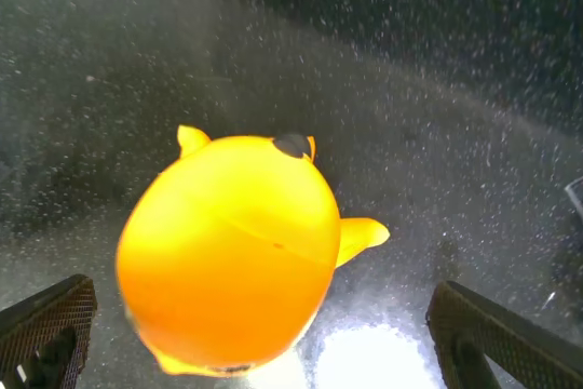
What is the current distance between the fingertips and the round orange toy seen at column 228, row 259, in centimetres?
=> About 2.7 centimetres straight-line.
